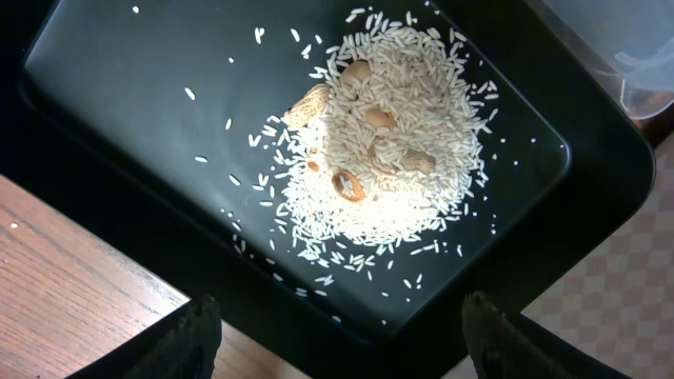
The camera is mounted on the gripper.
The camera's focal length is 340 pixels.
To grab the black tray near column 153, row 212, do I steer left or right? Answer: Left
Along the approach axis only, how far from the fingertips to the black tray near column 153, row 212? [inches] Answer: 3.4 inches
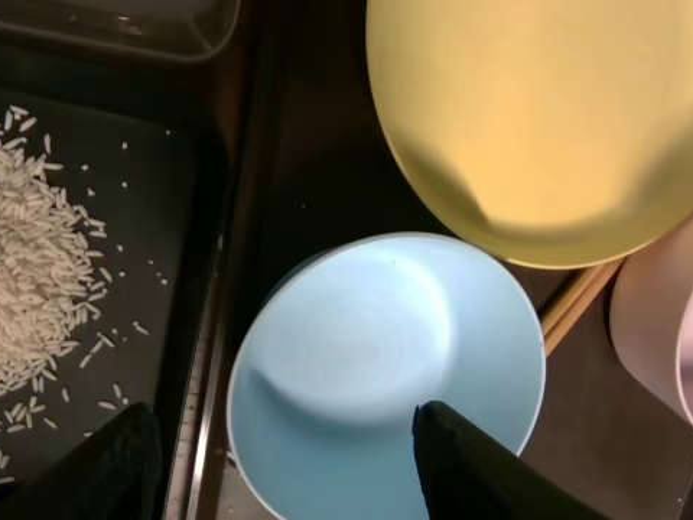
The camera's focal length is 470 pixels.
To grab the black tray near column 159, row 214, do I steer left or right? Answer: Left
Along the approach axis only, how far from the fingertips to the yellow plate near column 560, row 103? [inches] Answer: 5.6 inches
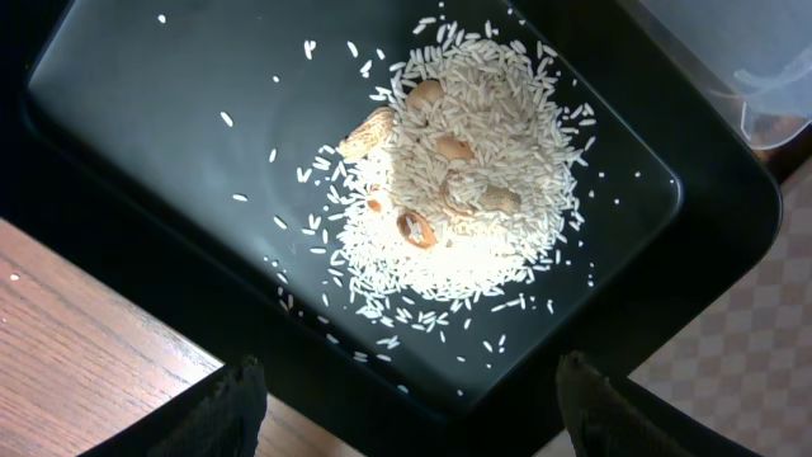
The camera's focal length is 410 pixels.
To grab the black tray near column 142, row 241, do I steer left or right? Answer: Left
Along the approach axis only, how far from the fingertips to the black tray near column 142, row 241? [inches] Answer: 3.2 inches
